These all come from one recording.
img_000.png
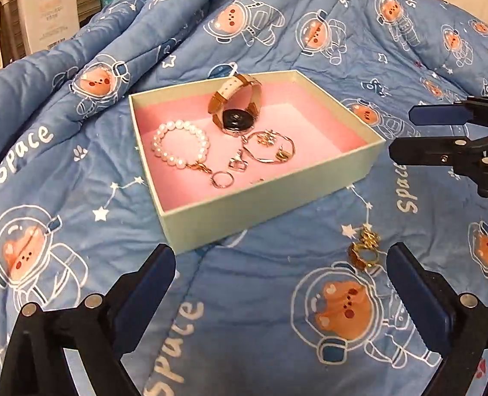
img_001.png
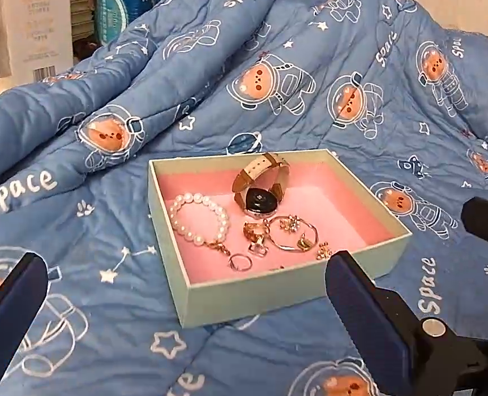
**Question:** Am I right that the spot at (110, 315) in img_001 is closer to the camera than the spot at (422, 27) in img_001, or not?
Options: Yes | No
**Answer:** Yes

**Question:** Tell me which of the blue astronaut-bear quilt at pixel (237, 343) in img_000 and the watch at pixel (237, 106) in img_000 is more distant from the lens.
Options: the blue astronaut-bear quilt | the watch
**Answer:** the watch

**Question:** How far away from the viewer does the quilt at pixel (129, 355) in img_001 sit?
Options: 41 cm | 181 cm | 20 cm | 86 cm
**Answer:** 20 cm

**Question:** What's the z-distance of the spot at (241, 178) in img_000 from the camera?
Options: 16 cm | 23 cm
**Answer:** 23 cm

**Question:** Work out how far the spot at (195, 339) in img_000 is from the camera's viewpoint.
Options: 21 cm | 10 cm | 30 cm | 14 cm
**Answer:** 14 cm

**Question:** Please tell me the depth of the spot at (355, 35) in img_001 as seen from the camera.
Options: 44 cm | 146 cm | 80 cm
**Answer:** 44 cm

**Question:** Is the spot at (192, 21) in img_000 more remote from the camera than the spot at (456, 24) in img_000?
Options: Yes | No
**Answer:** No

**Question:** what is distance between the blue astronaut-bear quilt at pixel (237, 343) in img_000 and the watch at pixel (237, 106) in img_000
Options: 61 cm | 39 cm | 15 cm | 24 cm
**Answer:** 24 cm

